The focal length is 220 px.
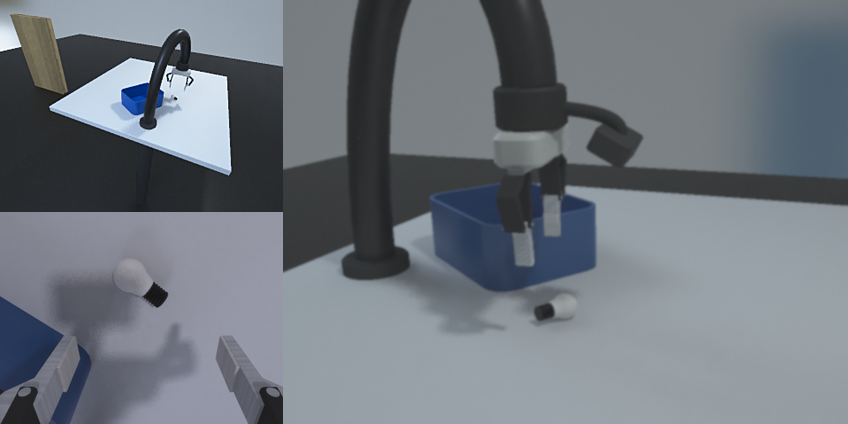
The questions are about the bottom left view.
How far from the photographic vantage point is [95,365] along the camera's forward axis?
24.7 cm

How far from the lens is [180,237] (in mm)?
175

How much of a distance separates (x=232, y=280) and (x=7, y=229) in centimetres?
19.5

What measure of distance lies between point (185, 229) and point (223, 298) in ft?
0.232

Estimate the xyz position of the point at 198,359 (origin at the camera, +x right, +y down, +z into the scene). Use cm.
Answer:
(6.2, 4.5, 23.4)

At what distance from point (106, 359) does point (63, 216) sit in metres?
0.146

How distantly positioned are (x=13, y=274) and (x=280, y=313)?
0.250 metres

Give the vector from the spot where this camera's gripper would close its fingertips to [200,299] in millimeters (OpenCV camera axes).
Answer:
(51, -35, 74)

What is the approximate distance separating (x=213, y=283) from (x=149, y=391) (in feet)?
0.490

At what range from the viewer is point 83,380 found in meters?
0.218

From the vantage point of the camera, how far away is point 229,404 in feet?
0.867

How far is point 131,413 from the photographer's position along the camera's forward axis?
283 mm

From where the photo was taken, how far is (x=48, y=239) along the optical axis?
18.2 centimetres

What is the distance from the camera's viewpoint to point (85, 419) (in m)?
0.294

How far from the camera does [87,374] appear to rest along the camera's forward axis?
0.232m

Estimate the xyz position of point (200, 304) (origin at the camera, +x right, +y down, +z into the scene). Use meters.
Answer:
(0.055, -0.013, 0.203)

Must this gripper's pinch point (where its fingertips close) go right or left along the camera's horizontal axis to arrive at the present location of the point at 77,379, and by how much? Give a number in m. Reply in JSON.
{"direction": "left", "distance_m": 0.064}

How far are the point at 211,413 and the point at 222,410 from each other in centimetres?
1.3

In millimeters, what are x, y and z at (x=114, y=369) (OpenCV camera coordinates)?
(-31, 58, 248)

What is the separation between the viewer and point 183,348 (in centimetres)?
22.8
